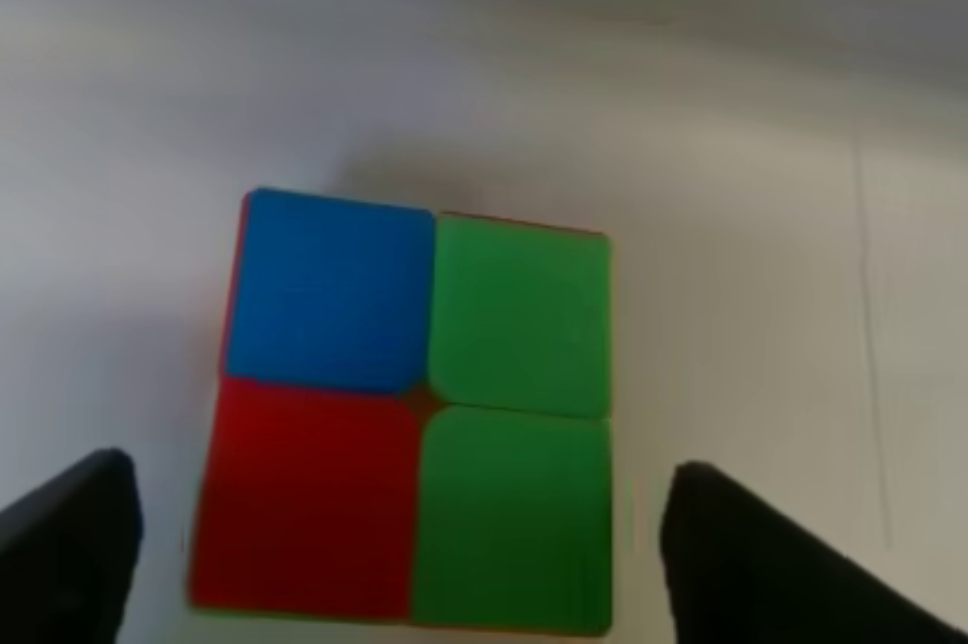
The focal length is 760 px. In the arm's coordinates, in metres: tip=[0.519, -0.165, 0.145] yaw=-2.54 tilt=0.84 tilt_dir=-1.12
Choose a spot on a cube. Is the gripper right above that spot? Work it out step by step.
Cube: pixel (417, 417)
Where the gripper would land: (403, 467)
Offset right in the picture: about 0.000 m
Offset up in the picture: about 0.006 m
Picture right, in the arm's axes = (cos(yaw), sin(yaw)) = (cos(-2.54), sin(-2.54)) = (-0.824, -0.566)
Picture up, in the arm's axes = (-sin(yaw), cos(yaw)) = (0.566, -0.824)
Move = offset right * picture right + offset up * picture up = 0.000 * (-0.824, -0.566) + 0.006 * (0.566, -0.824) = (0.003, -0.005) m
Target = tip + move = (0.519, -0.165) + (0.003, -0.005) = (0.522, -0.170) m
Length of the move = sqrt(0.003^2 + (-0.005)^2) = 0.006 m
Lined up (within 0.02 m)? 0.006 < 0.02, so yes
